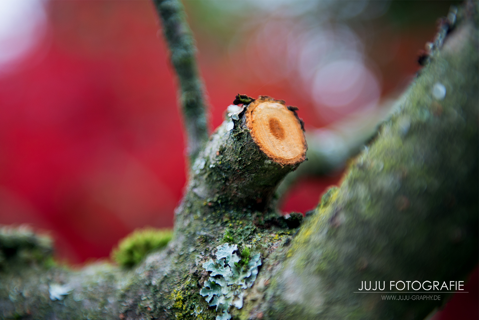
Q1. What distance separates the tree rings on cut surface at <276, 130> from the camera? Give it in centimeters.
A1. 11.1

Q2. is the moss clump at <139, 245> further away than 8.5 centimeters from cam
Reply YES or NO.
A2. YES

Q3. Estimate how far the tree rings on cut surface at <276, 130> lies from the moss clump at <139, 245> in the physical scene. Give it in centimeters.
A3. 9.4

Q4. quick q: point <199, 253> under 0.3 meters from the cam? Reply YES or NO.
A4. YES

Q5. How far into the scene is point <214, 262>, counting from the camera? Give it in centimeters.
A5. 11.2

